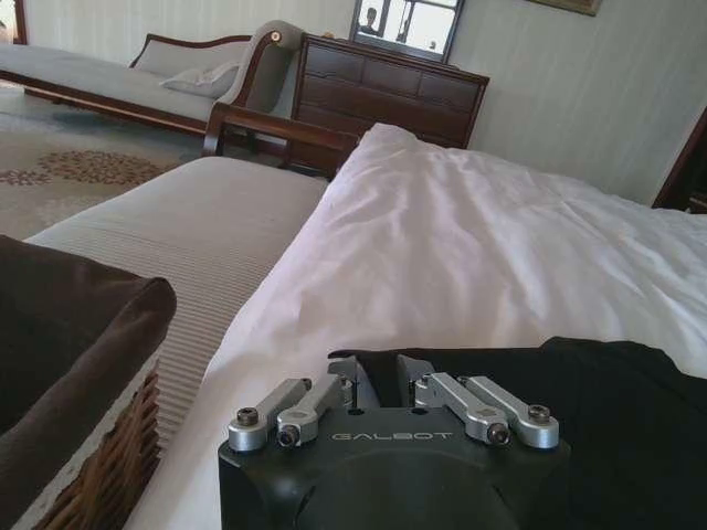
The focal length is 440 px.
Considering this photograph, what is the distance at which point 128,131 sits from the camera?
293.4 cm

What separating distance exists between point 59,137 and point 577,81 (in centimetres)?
334.6

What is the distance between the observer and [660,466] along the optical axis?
267 millimetres

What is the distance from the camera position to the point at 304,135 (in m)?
1.386

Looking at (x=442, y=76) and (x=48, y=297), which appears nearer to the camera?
(x=48, y=297)

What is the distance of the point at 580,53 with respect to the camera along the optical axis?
2916 mm

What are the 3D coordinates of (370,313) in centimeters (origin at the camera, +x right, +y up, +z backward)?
(1.2, -3.2, -32.9)

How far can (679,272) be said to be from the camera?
690mm

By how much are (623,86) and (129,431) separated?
363.0 centimetres

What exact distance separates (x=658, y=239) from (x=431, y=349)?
826 mm

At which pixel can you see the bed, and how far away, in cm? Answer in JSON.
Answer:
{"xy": [287, 320], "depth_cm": 29.7}

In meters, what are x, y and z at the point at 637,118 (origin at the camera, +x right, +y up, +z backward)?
(1.996, 1.072, -3.049)

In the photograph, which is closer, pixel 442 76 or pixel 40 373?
pixel 40 373

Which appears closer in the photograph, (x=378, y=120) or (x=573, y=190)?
(x=573, y=190)

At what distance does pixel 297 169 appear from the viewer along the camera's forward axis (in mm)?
2932

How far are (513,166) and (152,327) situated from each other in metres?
1.229

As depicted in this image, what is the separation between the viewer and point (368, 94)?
2.687 metres

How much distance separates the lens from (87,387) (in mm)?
196
